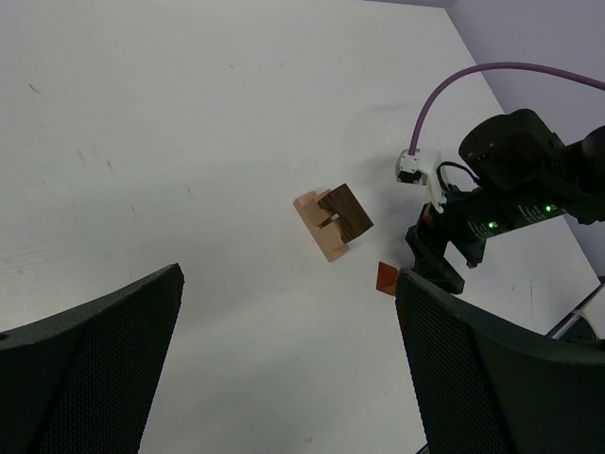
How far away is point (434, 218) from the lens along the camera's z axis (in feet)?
1.412

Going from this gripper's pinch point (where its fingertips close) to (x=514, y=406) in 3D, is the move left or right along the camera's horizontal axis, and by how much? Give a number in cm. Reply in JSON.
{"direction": "right", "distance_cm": 4.4}

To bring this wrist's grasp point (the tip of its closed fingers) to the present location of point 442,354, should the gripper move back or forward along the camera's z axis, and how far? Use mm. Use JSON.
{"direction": "back", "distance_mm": 52}

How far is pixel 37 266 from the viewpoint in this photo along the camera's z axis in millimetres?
333

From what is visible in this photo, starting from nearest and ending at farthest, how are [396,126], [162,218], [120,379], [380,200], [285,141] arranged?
1. [120,379]
2. [162,218]
3. [285,141]
4. [380,200]
5. [396,126]

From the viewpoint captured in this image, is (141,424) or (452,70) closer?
(141,424)

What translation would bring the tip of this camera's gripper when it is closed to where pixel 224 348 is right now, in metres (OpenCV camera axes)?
(-0.073, 0.106, 0.233)

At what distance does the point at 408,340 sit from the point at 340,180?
0.417 metres

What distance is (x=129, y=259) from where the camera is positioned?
1.217 ft

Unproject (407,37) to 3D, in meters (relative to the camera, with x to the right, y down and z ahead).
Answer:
(0.216, -0.388, 0.742)

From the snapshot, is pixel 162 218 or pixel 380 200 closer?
pixel 162 218

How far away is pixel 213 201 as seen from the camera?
0.432 meters

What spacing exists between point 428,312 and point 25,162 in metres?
0.406

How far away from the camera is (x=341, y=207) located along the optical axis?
418 millimetres

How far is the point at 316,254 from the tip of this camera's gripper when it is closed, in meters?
0.322

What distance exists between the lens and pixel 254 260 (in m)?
0.430

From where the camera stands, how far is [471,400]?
0.268ft

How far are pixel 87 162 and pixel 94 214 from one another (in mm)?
59

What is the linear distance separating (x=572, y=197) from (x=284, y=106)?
1.205 feet

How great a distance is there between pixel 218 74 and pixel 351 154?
219mm

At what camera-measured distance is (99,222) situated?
370 millimetres

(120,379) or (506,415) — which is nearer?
(506,415)

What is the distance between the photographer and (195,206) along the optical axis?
0.420m

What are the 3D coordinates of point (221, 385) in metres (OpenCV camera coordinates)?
(-0.080, 0.156, 0.369)

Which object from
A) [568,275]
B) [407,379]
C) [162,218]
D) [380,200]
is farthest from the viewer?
[568,275]

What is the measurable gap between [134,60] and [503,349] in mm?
506

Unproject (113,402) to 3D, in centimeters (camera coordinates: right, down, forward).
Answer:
(-5.0, 4.6, 9.7)
